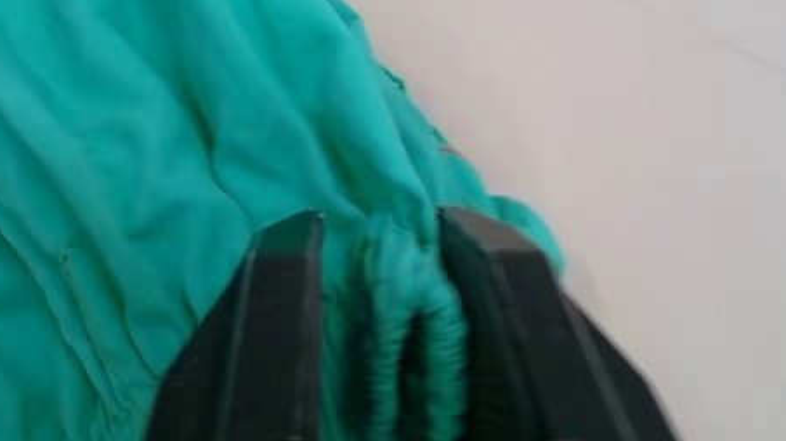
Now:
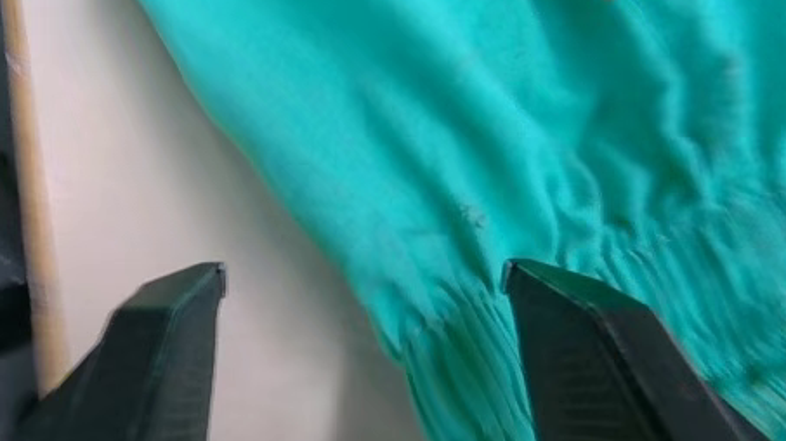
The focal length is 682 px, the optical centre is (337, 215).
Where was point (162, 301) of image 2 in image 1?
on the gripper
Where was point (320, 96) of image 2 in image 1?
out of view
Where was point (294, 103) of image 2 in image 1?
out of view
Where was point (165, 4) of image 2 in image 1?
out of view
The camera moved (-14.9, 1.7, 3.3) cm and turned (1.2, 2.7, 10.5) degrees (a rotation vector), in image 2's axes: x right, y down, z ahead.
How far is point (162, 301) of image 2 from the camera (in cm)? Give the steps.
In image 1: it moves with the camera, so can't triangulate
Depth ≈ 7.9 cm
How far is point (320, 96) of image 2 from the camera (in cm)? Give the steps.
In image 1: out of view, so can't triangulate
Depth ≈ 12.7 cm
